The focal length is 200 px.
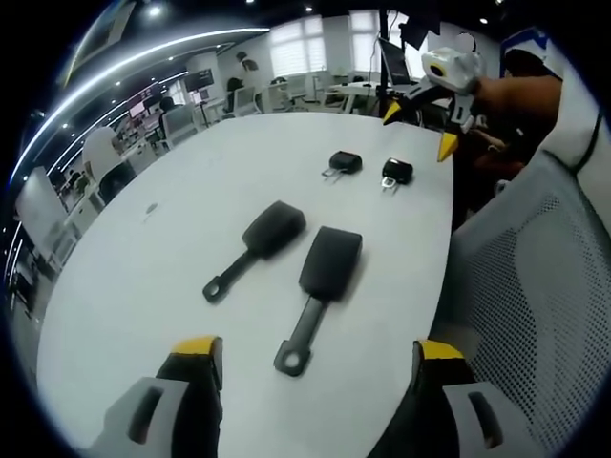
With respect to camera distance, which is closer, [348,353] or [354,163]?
[348,353]

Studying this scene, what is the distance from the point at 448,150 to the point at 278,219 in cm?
25.9

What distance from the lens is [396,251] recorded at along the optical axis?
0.237 meters

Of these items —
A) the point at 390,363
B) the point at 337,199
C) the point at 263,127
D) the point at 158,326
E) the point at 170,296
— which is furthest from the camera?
the point at 263,127

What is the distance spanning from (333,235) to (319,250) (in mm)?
24

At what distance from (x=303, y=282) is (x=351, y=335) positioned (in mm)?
71

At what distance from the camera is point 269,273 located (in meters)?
0.231

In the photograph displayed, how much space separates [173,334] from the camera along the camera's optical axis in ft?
0.583

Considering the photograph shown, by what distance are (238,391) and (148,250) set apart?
11.19 inches

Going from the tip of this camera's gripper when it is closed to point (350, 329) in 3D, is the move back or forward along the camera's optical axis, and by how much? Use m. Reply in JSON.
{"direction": "forward", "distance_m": 0.067}

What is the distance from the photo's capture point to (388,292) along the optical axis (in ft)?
0.667

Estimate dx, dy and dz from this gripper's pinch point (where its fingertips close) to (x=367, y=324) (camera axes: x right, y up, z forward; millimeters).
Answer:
(48, -21, 68)

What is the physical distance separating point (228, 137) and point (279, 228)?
0.581m

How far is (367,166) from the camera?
14.61 inches

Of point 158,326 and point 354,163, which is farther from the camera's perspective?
point 354,163

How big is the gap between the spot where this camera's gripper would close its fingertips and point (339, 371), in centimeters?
7.2

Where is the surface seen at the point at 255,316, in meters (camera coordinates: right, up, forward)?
(-0.062, -0.076, 0.198)

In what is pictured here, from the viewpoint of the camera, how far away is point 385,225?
266 millimetres

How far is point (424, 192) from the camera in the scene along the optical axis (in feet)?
1.018

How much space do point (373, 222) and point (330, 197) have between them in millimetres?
82

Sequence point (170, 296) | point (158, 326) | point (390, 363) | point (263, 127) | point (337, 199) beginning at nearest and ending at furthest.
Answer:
point (390, 363)
point (158, 326)
point (170, 296)
point (337, 199)
point (263, 127)

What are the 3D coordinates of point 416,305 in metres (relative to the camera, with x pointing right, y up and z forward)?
(0.108, -0.066, 0.189)

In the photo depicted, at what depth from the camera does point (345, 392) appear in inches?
5.61

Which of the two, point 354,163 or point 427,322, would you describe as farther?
point 354,163

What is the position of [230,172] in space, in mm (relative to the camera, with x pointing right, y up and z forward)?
(-189, 160, 410)

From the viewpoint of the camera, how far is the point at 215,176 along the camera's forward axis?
0.407m

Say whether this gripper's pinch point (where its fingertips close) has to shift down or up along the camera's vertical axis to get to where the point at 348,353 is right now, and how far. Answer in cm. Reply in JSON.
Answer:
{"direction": "down", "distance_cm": 4.3}
